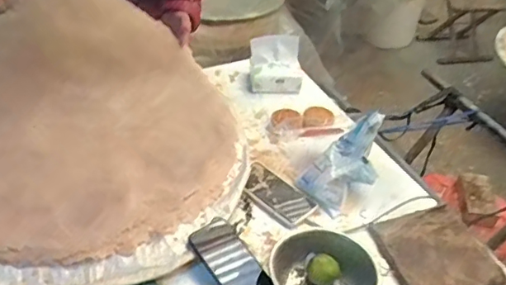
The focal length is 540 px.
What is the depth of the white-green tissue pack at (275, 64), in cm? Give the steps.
Edges: (275, 34), (275, 93)
Actual span ~ 13.9 cm
Span in the image = 93 - 34 = 59 px
Depth = focal length * actual span / span in the image = 540 * 13.9 / 59 = 127.2 cm
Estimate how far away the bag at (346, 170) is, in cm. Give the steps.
Edges: (385, 116), (307, 193)
Actual span ~ 20.7 cm
Span in the image = sqrt((385 - 307)**2 + (193 - 116)**2) = 110 px
Depth = focal length * actual span / span in the image = 540 * 20.7 / 110 = 101.6 cm
